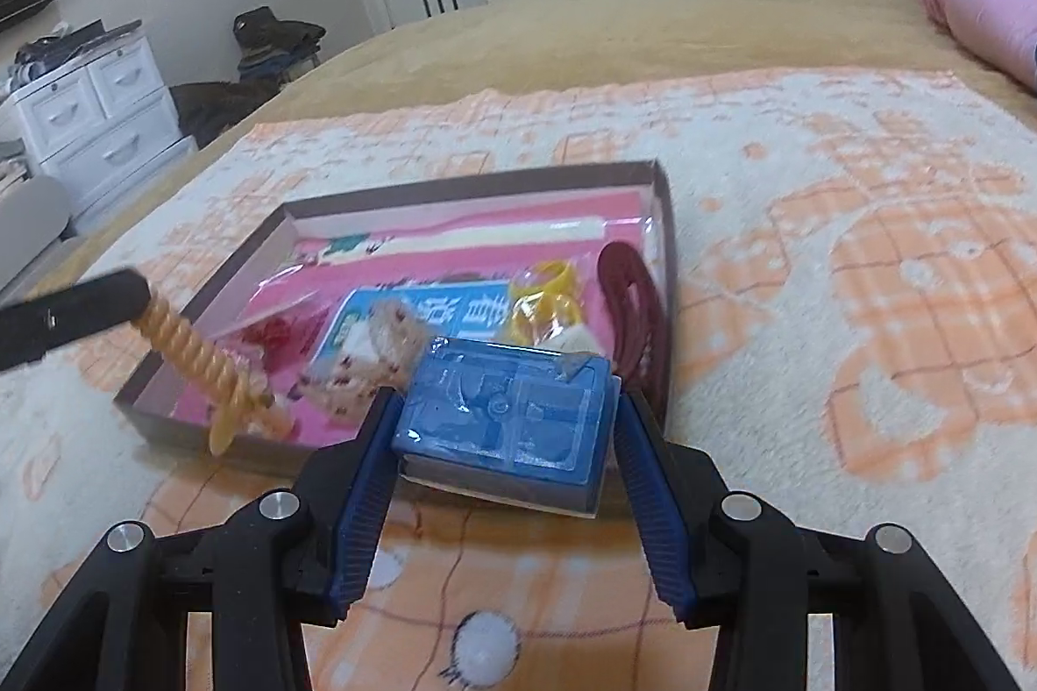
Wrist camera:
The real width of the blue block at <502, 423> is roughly 42 mm.
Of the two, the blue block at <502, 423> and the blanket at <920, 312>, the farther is the blanket.
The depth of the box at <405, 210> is 396 mm.
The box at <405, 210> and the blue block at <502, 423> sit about 314 mm from each other.
